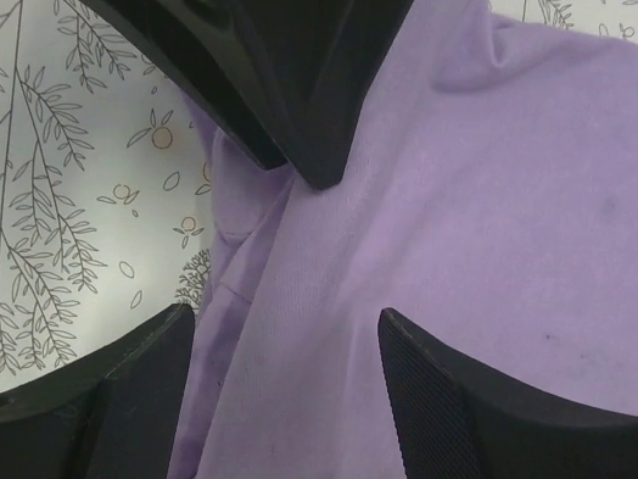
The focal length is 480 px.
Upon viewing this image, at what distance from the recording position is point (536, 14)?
23.1 centimetres

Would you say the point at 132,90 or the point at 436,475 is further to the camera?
the point at 132,90

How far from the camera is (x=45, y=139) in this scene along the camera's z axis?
17.6 centimetres

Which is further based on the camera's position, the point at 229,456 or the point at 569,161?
the point at 569,161

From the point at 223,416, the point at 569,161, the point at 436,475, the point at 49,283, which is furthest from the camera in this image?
the point at 569,161

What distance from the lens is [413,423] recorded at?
10.7 centimetres

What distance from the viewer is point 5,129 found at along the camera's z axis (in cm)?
17.3

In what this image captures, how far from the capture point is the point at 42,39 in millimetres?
178

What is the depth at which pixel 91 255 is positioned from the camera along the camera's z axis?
0.580ft

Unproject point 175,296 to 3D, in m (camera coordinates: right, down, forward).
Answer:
(-0.056, 0.022, 0.183)

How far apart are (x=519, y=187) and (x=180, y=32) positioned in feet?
0.448

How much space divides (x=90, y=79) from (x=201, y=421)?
5.38 inches

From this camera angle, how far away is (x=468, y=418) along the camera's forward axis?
7.6cm

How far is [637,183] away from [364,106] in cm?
12.0

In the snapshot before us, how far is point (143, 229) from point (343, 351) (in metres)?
0.090

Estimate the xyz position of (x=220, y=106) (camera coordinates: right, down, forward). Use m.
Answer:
(-0.027, -0.036, 0.130)

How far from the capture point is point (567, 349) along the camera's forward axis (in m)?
0.181

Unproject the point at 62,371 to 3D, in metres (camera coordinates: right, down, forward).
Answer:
(-0.050, 0.025, 0.088)

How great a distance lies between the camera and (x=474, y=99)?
0.190 meters

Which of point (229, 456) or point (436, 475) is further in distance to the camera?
point (229, 456)

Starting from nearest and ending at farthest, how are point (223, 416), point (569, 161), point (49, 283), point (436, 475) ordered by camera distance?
point (436, 475) → point (223, 416) → point (49, 283) → point (569, 161)

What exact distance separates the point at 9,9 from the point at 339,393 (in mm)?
189

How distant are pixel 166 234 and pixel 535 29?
0.545ft
